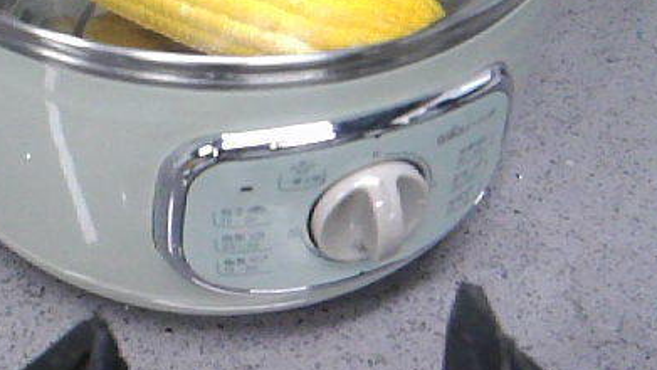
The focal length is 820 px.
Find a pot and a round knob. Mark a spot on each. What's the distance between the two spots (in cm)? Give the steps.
Pot: at (187, 182), depth ≈ 23.2 cm
Round knob: at (373, 207), depth ≈ 24.2 cm
Difference across the image ≈ 5.4 cm
Depth difference = 24.2 − 23.2 = 1.0 cm
Distance = √(difference across the image² + depth difference²) = √(5.4² + 1.0²) = 5.5 cm
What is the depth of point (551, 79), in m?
0.416
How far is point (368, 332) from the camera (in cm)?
31.7
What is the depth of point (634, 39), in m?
0.439
